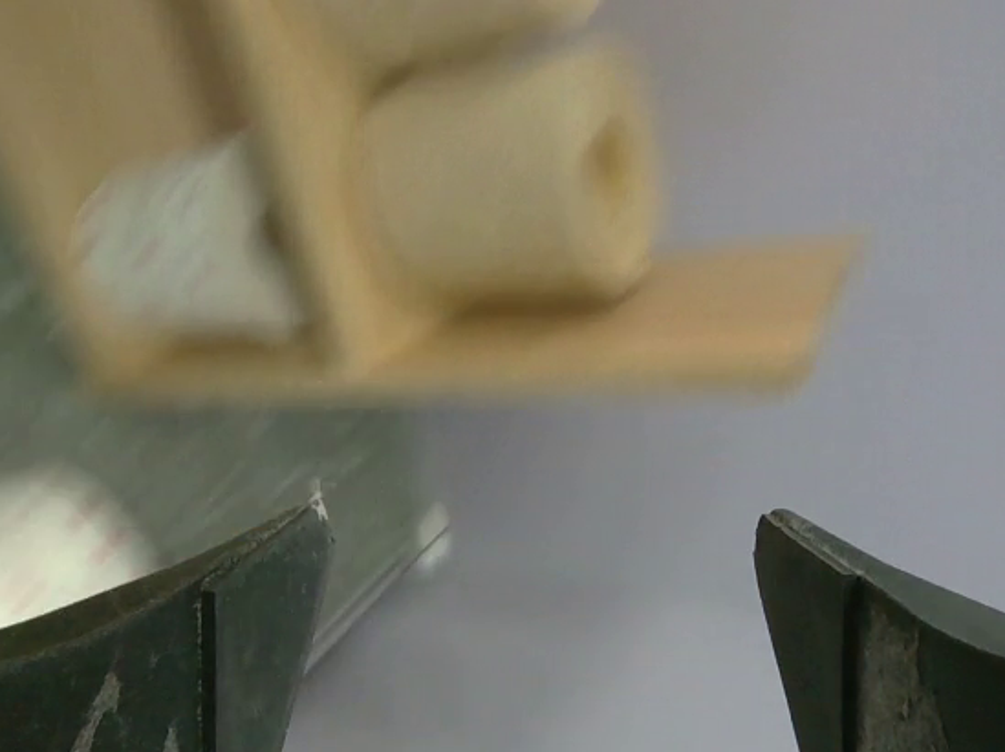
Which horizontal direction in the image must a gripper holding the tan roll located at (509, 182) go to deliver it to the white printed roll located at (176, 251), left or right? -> Left
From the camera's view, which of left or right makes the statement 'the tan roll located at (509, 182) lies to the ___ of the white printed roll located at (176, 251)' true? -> Right
